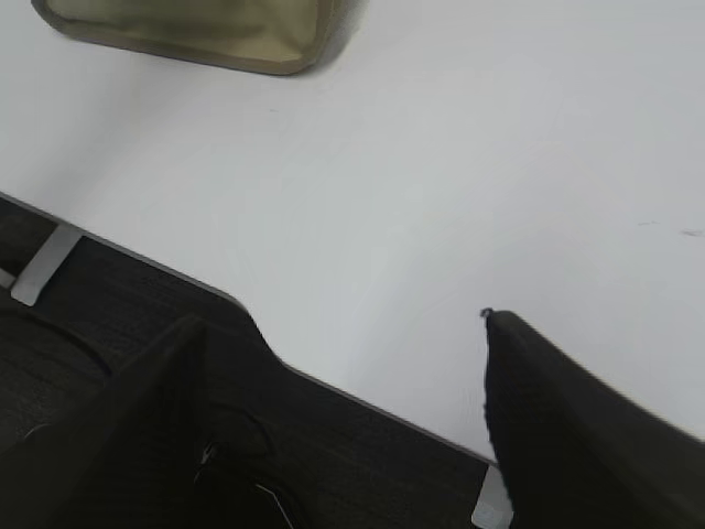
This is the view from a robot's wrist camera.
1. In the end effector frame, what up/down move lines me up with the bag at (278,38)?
4.7 cm up
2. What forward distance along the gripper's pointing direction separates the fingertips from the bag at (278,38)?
31.6 cm
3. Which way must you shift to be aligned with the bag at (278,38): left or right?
left
